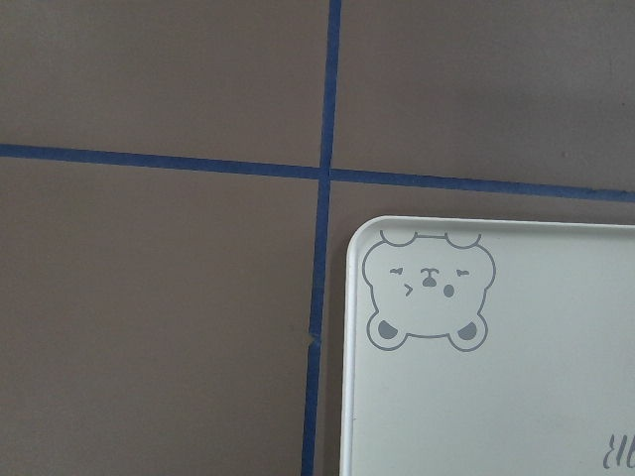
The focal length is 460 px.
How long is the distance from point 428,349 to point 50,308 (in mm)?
302

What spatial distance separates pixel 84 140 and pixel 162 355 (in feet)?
0.592

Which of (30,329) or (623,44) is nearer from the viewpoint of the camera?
(30,329)

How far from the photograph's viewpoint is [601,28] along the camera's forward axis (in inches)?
15.86

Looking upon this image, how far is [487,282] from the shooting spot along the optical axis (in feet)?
1.271

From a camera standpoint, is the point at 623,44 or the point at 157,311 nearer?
the point at 157,311

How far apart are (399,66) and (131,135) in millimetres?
226

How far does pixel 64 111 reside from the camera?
1.190 feet

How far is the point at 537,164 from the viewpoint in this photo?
39.5 centimetres

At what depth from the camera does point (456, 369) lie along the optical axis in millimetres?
382

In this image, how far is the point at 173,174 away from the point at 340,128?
0.141m

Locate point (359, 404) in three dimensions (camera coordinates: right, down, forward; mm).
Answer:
(34, 133, 374)

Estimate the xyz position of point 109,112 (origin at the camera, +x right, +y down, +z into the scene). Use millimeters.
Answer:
(-165, -102, 366)

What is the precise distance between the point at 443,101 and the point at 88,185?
0.972 feet

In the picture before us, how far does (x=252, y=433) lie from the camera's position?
1.210 ft

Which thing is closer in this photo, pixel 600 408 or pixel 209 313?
pixel 209 313

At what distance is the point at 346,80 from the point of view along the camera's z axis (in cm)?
38.3

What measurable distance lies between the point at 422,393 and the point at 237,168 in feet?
0.780

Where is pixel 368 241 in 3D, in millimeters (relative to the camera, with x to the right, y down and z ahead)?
(41, 1, 379)

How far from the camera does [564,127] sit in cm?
39.8

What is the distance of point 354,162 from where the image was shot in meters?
0.382
